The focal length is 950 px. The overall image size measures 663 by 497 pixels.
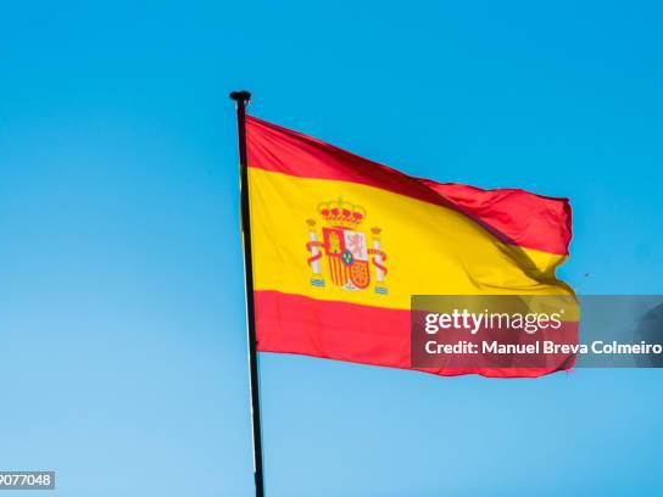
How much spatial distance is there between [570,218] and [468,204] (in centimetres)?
231

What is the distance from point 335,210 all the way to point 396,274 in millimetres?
1568

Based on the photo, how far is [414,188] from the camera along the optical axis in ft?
55.6

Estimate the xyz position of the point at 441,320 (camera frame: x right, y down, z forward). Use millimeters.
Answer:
(1944, 1278, 16742)

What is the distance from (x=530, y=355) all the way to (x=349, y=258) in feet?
13.4

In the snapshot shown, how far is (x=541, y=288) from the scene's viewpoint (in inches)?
707

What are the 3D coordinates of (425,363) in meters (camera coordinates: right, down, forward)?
(1.63, 1.99, 16.40)

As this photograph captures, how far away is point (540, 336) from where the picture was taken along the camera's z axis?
696 inches

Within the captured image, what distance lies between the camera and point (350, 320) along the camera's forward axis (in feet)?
51.5

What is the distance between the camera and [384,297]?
16.1 metres

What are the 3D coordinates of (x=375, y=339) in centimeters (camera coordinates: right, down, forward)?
(75, 153, 1602)

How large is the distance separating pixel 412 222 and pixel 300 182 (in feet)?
7.55

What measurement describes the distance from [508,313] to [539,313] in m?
0.74

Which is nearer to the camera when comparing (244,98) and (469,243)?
(244,98)

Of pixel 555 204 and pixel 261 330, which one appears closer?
pixel 261 330

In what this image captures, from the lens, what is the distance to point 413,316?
1639 centimetres

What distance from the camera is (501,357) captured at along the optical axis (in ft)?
56.0

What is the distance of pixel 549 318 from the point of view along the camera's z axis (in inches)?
699

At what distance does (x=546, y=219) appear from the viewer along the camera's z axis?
18152mm

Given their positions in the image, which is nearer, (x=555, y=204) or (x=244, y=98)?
(x=244, y=98)

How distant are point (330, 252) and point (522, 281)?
166 inches
